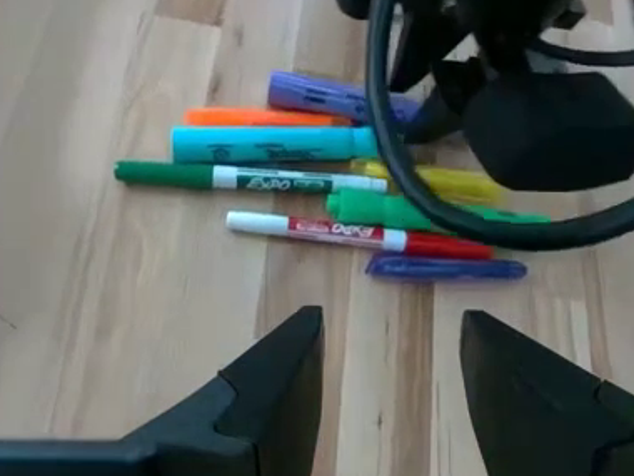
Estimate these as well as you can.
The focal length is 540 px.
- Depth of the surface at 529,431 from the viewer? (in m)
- About 0.075m
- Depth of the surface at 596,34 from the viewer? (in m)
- About 0.362m
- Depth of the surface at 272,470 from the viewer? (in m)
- About 0.063m
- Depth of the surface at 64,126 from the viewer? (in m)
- About 0.280m
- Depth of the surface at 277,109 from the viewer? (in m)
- About 0.302m
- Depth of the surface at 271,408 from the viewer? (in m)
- About 0.065m
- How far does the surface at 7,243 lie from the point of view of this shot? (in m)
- About 0.255m
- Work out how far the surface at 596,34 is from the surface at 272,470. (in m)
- About 0.397m
